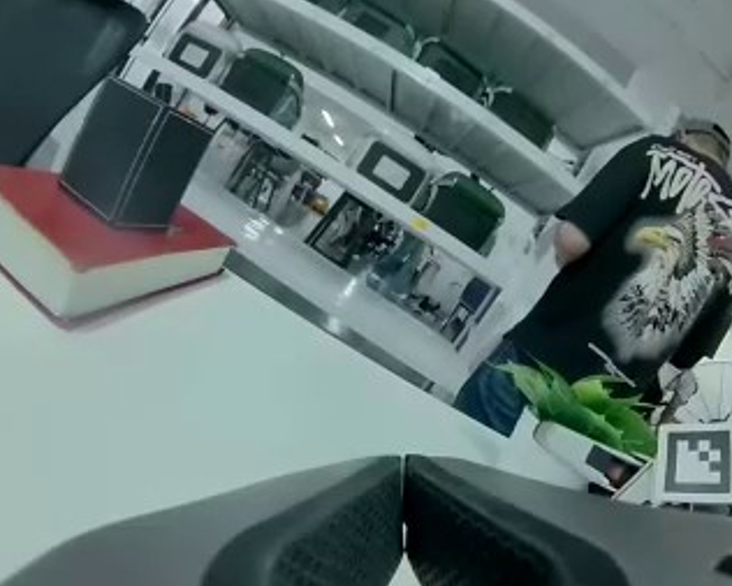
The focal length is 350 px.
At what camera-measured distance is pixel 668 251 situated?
22.84 inches

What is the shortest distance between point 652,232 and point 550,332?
31.6 centimetres

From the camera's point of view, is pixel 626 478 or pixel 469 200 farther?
pixel 469 200

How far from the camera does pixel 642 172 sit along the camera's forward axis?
2.035 ft

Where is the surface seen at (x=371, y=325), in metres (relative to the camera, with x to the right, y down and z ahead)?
(0.023, 0.134, 1.439)

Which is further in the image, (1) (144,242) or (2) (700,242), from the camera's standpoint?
(2) (700,242)

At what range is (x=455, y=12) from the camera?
119.7 cm

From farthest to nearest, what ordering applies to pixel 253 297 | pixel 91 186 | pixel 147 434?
1. pixel 253 297
2. pixel 91 186
3. pixel 147 434

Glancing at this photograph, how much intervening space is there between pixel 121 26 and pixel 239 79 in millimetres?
855

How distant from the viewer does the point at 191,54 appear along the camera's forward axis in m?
1.23

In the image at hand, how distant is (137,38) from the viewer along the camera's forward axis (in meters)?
0.49

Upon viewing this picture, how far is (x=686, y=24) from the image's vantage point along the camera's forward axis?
1.20 metres

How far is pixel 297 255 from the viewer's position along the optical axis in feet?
5.35

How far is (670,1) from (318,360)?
100.41 inches

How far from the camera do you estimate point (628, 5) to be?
4.397 ft

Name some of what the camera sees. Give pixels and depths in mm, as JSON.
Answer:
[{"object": "plant", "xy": [587, 401], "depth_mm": 303}]

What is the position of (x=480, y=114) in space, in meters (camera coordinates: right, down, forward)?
(0.382, -0.613, 1.073)

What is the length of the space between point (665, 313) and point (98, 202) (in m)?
0.94
